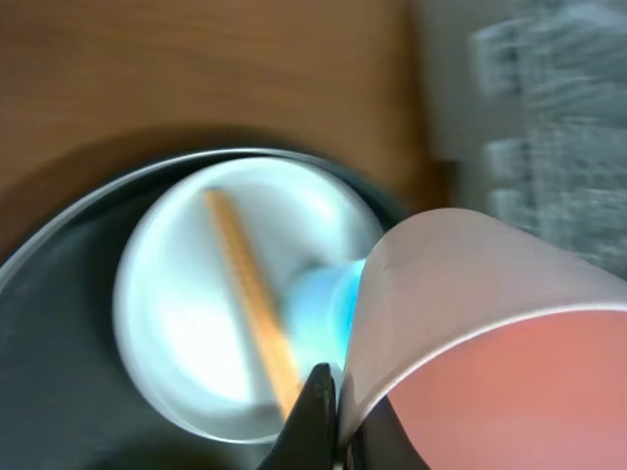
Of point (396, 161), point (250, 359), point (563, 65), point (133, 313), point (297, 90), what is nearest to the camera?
point (133, 313)

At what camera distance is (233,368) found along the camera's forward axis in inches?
11.44

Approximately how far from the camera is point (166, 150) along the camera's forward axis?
284mm

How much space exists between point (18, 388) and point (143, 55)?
208mm

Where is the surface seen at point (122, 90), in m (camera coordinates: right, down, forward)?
(-0.119, -0.090, 0.274)

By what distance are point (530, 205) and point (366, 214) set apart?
0.463ft

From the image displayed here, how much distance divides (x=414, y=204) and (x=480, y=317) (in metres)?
0.33

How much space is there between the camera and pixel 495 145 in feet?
1.15

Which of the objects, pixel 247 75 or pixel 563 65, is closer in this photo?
pixel 247 75

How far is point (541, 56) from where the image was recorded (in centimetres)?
39.9

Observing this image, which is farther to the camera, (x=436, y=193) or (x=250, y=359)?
(x=436, y=193)

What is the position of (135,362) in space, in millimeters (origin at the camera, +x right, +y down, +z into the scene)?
(-101, 73, 249)

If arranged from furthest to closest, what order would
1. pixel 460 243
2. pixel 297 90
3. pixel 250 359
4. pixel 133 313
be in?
pixel 297 90, pixel 250 359, pixel 133 313, pixel 460 243

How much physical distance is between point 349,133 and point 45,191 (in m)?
0.22

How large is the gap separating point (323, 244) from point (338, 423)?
255 mm

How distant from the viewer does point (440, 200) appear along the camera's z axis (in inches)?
15.74

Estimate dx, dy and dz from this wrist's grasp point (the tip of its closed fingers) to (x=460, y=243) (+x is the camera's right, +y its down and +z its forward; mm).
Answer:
(30, -32, 8)

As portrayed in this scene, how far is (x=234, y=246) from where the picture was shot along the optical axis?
0.936ft

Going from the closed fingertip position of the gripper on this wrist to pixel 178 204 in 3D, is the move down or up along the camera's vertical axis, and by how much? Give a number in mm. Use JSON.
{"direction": "up", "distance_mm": 53}

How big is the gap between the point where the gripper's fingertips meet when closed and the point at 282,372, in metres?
0.20

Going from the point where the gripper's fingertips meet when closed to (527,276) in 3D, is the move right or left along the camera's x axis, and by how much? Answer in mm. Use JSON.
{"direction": "right", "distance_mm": 34}

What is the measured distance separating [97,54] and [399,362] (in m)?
0.28

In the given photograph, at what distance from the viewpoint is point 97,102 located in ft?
0.87

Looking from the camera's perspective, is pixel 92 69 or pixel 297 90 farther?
pixel 297 90

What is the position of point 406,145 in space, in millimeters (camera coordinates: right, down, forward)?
(86, -82, 385)

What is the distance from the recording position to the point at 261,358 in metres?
0.30

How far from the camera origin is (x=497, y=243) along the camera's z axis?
0.319 feet
